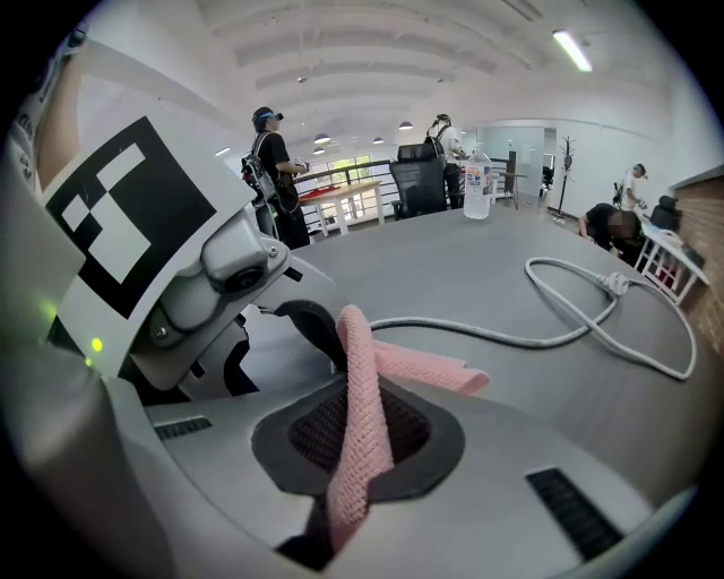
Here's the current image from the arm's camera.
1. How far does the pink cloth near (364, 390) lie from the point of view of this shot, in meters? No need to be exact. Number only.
0.08
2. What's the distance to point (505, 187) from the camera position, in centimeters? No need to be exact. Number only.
323
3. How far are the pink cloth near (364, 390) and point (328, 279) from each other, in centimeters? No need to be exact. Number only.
7
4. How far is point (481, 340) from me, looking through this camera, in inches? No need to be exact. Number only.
6
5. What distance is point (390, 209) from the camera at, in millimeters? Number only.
2910
